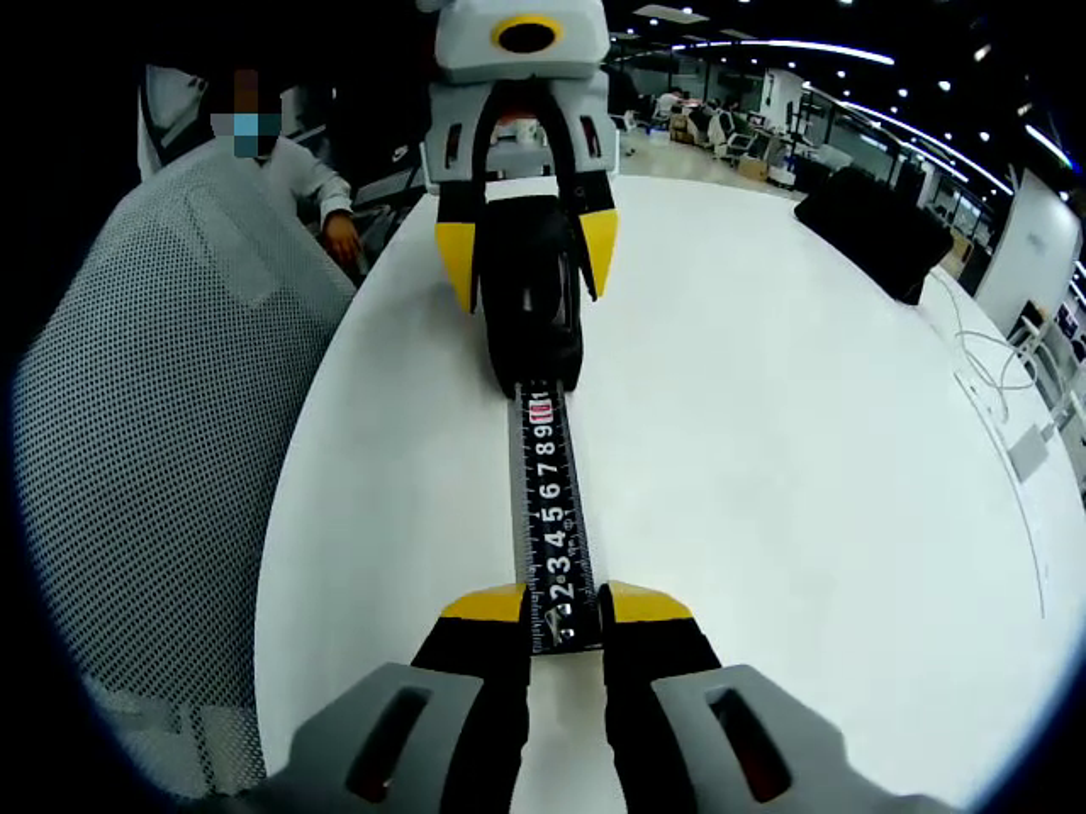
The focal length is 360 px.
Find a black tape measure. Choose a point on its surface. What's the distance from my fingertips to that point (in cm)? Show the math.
Where the fingertips would meet: at (567, 581), depth ≈ 12.5 cm
Black tape measure: at (560, 567), depth ≈ 11.9 cm
Forward = object depth − fingertip depth = 11.9 − 12.5 = -0.6 cm
Right of the fingertips ≈ -0.3 cm
Down from the fingertips ≈ -0.9 cm
Straight-line distance = √(forward² + right² + down²) = √((-0.6)² + (-0.3)² + (-0.9)²) = 1.1 cm
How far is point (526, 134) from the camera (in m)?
0.876
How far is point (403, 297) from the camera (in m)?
0.250
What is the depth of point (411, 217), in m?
0.366
